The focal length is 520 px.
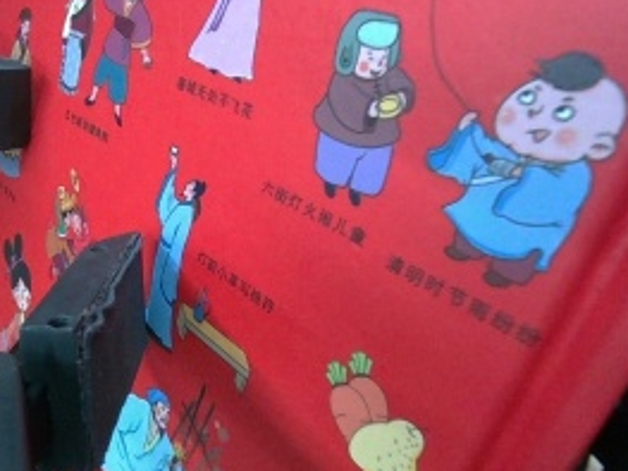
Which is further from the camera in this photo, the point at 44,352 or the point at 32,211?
the point at 32,211

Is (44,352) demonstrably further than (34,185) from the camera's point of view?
No

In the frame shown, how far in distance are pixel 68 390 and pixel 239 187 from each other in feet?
0.117

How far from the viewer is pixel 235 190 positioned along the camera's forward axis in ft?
0.247

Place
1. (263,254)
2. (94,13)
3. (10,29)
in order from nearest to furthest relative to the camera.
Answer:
(263,254) → (94,13) → (10,29)

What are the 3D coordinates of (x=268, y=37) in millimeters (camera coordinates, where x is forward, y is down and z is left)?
(71, -27, 6)

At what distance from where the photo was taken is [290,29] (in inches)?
2.70

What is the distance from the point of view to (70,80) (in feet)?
0.386

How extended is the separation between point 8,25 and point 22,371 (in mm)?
115

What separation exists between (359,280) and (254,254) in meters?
0.017

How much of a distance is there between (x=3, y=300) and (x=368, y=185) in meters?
0.127

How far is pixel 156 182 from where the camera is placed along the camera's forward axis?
0.086 meters

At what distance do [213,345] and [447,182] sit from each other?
43 millimetres

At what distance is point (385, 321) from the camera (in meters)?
0.062

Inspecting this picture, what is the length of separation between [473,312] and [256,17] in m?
0.048

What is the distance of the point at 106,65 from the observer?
109 mm

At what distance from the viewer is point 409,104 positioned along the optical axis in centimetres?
6.0

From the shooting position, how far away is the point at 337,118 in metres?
0.065

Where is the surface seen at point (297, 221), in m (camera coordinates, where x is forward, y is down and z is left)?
(0.069, -0.002, 0.002)

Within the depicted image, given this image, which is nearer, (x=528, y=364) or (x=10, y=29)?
(x=528, y=364)

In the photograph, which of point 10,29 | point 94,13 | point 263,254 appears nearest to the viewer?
point 263,254

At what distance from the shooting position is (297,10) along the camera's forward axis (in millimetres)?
68

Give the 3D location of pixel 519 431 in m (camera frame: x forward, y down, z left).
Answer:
(0.055, 0.020, -0.020)
